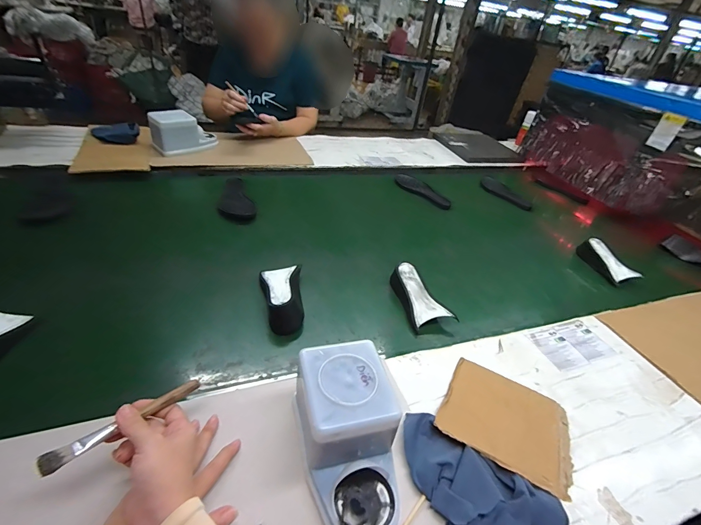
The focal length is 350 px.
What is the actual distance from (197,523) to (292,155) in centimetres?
108.7

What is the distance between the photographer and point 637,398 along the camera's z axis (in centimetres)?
54.9

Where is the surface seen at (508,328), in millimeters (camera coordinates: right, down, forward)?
(310, 130, 677)

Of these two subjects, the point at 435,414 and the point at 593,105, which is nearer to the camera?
the point at 435,414

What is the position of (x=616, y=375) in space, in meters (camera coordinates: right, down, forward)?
(0.448, 0.190, 0.582)

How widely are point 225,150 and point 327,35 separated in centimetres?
81.2

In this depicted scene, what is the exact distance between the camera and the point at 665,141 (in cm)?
101.3

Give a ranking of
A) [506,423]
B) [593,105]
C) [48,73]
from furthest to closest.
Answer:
[593,105], [48,73], [506,423]

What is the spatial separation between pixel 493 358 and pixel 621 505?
22.6 centimetres

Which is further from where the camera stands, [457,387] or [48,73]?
[48,73]

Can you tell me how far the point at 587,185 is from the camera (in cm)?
120.8

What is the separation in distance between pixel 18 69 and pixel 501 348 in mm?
1301

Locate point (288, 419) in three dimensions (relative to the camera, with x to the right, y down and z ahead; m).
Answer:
(-0.080, 0.204, 0.447)

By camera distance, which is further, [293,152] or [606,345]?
[293,152]

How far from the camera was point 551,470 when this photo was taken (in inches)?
16.28

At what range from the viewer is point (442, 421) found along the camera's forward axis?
45.0 centimetres

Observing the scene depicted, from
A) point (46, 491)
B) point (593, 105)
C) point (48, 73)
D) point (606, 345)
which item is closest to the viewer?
point (46, 491)

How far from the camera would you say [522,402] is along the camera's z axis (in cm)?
50.2

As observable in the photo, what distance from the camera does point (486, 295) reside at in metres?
0.758

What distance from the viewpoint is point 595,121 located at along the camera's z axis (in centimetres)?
120.0

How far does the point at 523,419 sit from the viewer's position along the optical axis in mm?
477

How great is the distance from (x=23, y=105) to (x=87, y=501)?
1.085 metres

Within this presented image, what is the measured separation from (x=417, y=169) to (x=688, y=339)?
89.1cm
